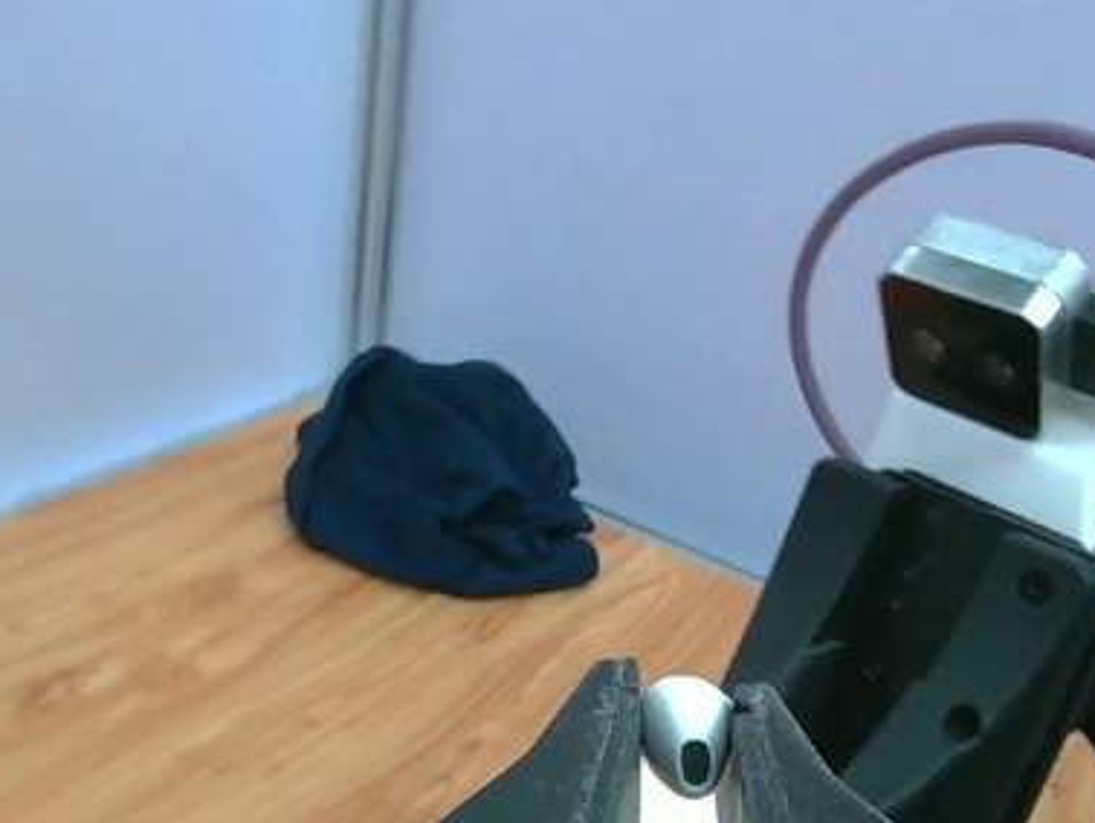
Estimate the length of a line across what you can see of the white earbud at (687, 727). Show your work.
Actual size ~ 1.5 cm
Opposite edges: (687, 676), (687, 795)
Apparent size = 795 - 676 = 119 px
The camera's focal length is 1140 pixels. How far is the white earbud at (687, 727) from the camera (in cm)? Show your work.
Depth = focal length * actual size / apparent size = 1140 * 1.5 / 119 = 14.4 cm
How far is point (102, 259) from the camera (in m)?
0.713
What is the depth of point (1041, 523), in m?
0.260
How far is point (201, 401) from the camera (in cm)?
83.9
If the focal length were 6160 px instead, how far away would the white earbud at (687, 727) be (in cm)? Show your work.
Depth = focal length * actual size / apparent size = 6160 * 1.5 / 119 = 77.6 cm
